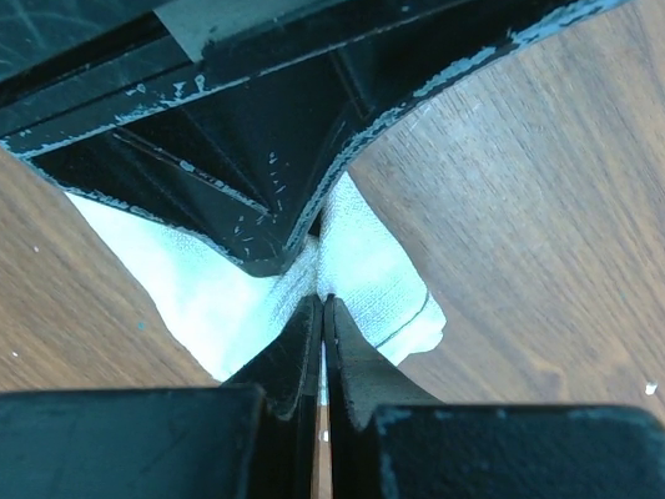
distance the point at (x=242, y=87) and the point at (x=442, y=208)
In millimetres, please. Digits only.
106
Judging from the image, how far is the point at (x=34, y=322) from the point at (x=136, y=332) in millimetres? Digits only.
39
Can you tell me whether the point at (x=104, y=171) or the point at (x=523, y=227) is closer to the camera?
point at (x=104, y=171)
Is the point at (x=242, y=87) farther from the camera than the point at (x=34, y=322)? (Y/N)
N
